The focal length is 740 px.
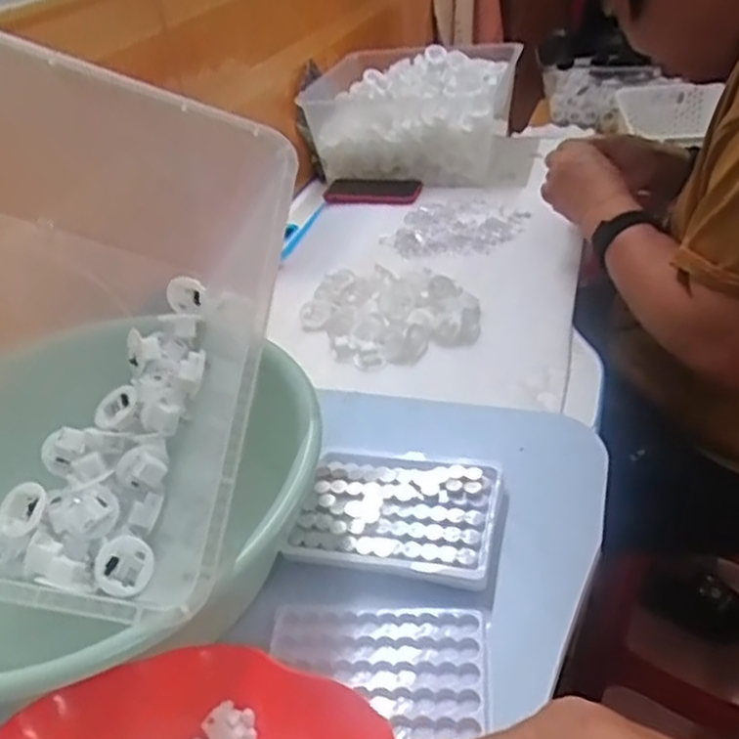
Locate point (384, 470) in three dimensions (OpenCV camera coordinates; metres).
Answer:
(0.010, 0.070, 0.512)

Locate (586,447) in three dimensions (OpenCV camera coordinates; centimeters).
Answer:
(15.1, 5.4, 52.0)

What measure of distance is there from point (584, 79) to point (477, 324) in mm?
939

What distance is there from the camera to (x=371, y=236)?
0.940m

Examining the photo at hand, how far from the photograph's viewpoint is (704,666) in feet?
3.959

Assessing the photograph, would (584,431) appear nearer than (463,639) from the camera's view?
No

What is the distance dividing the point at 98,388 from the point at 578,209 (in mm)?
538

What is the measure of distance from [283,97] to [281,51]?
1.539 ft

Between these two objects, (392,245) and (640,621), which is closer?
(392,245)

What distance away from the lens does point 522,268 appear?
823 millimetres

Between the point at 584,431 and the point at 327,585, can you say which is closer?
the point at 327,585

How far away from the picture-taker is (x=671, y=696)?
3.197 ft

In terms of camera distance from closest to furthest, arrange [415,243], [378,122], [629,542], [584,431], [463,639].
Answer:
1. [463,639]
2. [584,431]
3. [629,542]
4. [415,243]
5. [378,122]

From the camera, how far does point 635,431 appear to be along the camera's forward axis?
0.729 m

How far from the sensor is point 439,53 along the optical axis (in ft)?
3.505

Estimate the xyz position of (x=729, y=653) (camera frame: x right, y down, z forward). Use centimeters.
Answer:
(57.8, 45.6, 119.4)

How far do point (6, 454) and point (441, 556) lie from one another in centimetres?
29.0

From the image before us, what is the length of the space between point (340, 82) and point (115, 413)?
81.9cm

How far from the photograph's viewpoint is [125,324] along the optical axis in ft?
1.705

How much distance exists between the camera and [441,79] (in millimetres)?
1037

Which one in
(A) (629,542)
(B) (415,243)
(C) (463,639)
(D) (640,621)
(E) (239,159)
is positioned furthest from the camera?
(D) (640,621)

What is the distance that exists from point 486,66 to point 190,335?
2.427 ft

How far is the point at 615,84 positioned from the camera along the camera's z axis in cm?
146.8
